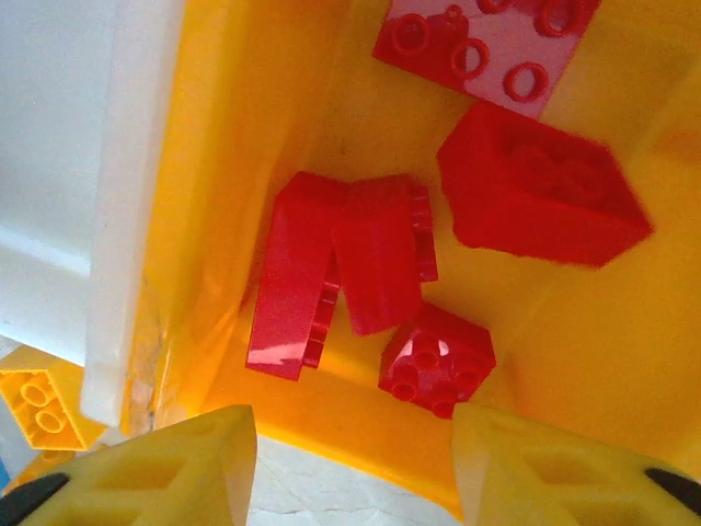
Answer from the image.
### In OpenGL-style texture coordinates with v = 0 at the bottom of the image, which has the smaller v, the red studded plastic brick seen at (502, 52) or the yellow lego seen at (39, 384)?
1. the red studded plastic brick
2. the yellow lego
2

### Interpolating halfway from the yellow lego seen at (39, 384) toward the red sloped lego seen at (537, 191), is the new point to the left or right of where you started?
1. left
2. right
2

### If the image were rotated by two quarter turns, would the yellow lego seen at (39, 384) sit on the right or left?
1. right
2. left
1

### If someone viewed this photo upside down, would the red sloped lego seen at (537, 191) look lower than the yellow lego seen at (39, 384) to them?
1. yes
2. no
1

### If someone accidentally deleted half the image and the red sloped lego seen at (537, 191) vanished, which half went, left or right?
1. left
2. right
2

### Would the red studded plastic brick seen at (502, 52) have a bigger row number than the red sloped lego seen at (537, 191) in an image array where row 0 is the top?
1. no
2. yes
1

